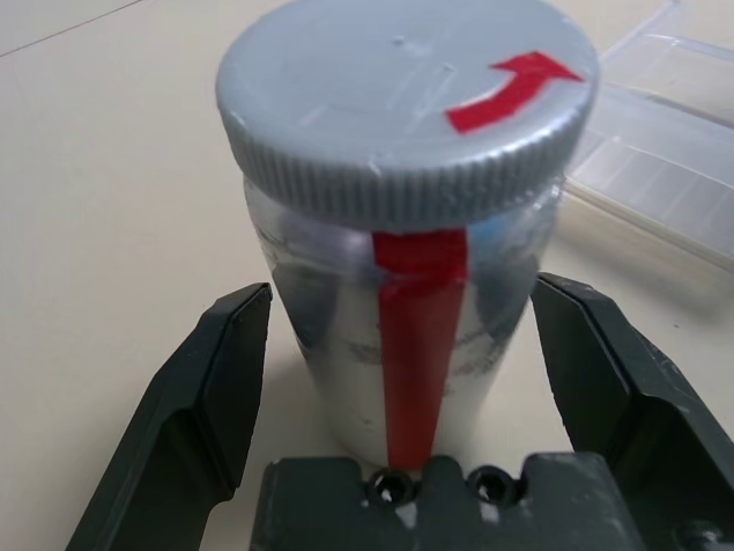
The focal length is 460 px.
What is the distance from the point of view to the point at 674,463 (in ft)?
0.24

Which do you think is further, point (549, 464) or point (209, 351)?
point (209, 351)

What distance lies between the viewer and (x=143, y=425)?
3.03 inches

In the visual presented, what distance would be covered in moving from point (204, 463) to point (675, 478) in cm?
8.3

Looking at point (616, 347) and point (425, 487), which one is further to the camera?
point (616, 347)

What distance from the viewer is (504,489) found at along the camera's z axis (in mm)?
64

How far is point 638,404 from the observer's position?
79mm

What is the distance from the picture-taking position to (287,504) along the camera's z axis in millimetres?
61

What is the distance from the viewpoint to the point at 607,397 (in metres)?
0.09

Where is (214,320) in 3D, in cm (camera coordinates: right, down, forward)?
(-3.3, 1.0, 9.9)

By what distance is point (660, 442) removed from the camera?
0.08 metres

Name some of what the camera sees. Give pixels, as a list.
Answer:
- bottle [407, 229]
- box [679, 149]

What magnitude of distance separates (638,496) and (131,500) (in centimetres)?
8.5

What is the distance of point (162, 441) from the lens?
76mm

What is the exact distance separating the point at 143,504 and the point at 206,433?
16mm

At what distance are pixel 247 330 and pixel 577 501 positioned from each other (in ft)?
0.24

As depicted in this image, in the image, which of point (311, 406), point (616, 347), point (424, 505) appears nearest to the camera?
point (424, 505)

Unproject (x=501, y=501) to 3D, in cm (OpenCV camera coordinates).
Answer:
(1.8, 3.1, 6.2)
